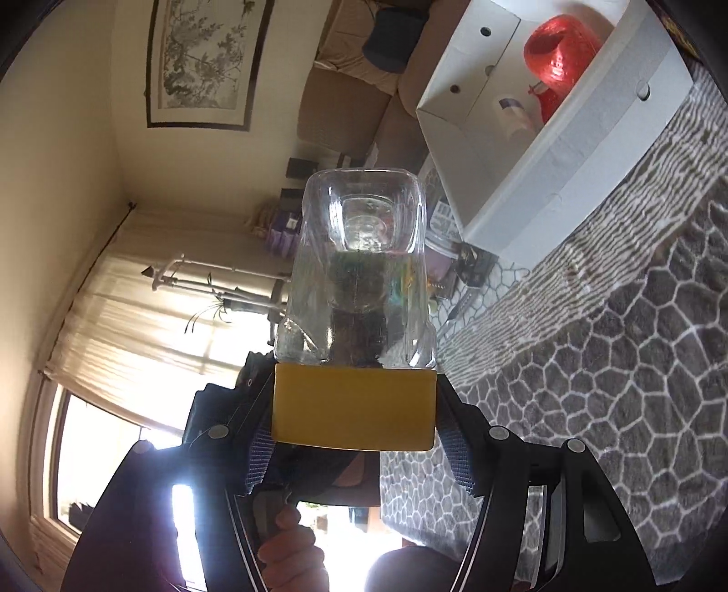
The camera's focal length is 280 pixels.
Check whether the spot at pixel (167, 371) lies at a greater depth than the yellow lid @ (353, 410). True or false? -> true
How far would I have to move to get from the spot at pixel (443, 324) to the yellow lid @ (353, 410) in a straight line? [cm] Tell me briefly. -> The distance from the spot at pixel (443, 324) to the yellow lid @ (353, 410) is 39.5 cm.
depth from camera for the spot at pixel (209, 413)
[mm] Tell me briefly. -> The distance from the camera to the spot at pixel (209, 413) is 129 mm.
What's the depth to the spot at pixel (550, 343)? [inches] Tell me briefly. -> The camera is separated from the spot at pixel (550, 343) by 9.5 in.
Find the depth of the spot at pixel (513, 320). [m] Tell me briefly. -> The depth of the spot at pixel (513, 320) is 0.304 m.
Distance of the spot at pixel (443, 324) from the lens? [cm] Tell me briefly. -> The camera sees the spot at pixel (443, 324) at a depth of 45.3 cm.
